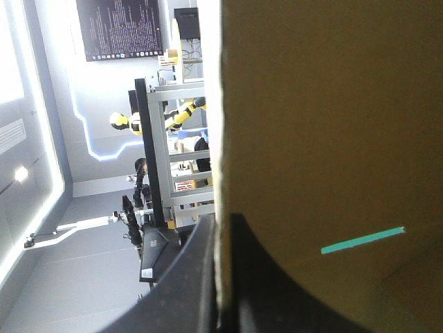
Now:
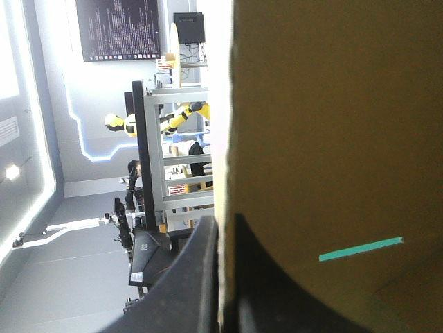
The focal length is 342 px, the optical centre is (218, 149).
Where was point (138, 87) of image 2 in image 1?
[141, 85]
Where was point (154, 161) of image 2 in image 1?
[160, 158]
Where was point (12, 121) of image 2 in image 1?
[18, 123]
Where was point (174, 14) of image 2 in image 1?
[175, 10]
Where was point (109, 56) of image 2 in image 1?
[112, 55]
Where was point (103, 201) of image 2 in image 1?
[111, 200]
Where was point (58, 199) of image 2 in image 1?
[67, 199]
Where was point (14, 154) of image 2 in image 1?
[23, 156]
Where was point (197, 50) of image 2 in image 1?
[199, 46]
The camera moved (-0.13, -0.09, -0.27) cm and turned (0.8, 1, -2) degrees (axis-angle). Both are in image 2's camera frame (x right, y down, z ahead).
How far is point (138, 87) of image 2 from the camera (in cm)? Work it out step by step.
Match in image 1: (141, 85)
Lens distortion: small
With the camera's turn undone = (141, 85) rotated by (-0.8, -1, 2) degrees = (137, 87)
Parallax in x = 137 - 138 = -1 px, too small to triangulate
Depth by eye ~ 167.7 cm
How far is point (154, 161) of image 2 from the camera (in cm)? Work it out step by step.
Match in image 1: (160, 158)
Lens distortion: small
With the camera's turn undone = (160, 158) rotated by (-0.8, -1, 2) degrees = (153, 161)
Parallax in x = 153 - 154 = -1 px, too small to triangulate
Depth by eye ~ 178.3 cm
